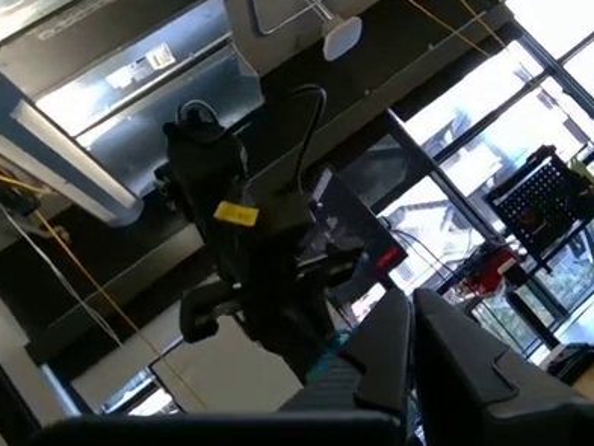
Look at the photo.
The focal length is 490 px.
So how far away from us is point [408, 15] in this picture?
Approximately 3.73 m.

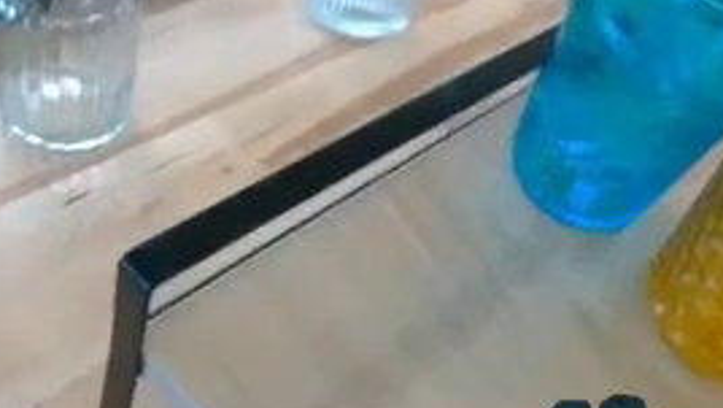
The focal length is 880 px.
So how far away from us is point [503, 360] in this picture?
Approximately 0.26 m.

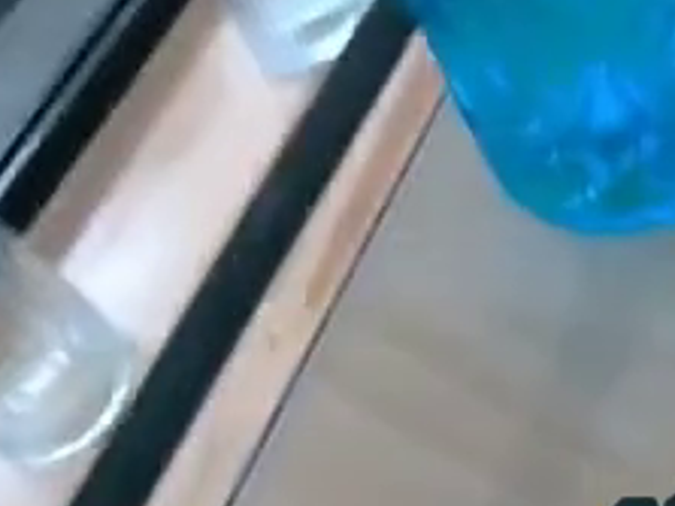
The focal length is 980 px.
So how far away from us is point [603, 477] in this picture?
Approximately 0.15 m.

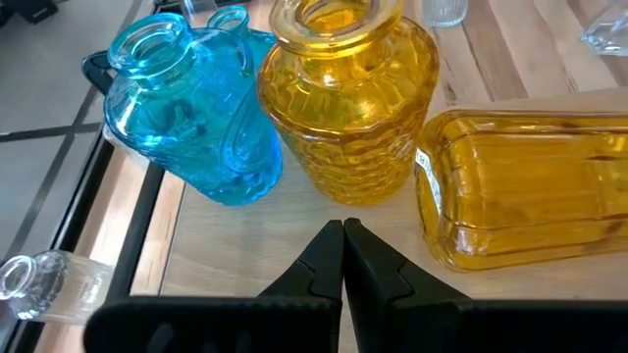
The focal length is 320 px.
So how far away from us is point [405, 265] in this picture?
Approximately 0.07 m.

